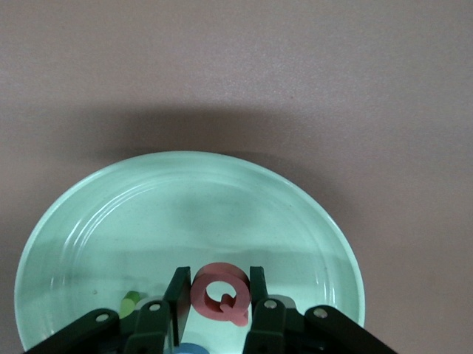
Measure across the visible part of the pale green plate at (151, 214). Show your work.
Actual span ≈ 17.3 cm
Edges: (22, 255), (342, 233)
Span in the image = √((342 - 22)² + (255 - 233)²) = 321 px
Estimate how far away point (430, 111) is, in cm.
16.4
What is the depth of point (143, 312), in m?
0.113
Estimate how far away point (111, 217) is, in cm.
17.3
